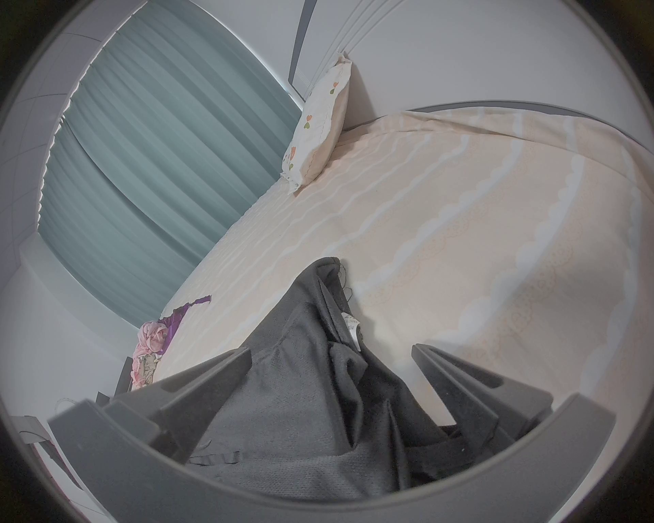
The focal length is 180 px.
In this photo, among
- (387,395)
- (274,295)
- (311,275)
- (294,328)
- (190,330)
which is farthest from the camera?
(190,330)

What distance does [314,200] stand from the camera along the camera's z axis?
0.366 m

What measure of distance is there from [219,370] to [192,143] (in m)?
1.681

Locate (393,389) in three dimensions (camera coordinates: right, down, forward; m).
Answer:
(0.037, 0.070, 0.079)

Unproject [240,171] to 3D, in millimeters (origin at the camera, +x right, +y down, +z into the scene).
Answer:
(-690, -729, 1260)

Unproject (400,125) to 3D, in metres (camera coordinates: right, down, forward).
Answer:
(0.186, -0.336, 0.350)

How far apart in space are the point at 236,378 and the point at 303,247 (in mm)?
207

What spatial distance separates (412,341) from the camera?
99 millimetres

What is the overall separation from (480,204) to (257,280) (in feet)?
1.053

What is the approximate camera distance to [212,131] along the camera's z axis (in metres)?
1.020

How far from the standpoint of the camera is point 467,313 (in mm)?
87

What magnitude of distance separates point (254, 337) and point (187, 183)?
1.622 metres

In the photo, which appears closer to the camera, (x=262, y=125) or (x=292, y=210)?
(x=292, y=210)

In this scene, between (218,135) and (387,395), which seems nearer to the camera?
(387,395)

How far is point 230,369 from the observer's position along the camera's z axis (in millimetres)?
67

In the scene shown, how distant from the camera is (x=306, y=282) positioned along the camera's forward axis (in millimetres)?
153

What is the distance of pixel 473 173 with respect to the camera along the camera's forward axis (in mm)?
145

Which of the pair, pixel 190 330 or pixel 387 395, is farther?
pixel 190 330

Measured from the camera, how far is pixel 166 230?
1.265 m

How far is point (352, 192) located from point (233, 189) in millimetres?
1395

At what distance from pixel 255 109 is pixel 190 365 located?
1.597 meters

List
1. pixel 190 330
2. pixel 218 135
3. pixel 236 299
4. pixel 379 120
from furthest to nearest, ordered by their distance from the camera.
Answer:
1. pixel 218 135
2. pixel 379 120
3. pixel 190 330
4. pixel 236 299

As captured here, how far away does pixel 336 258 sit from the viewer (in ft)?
0.588
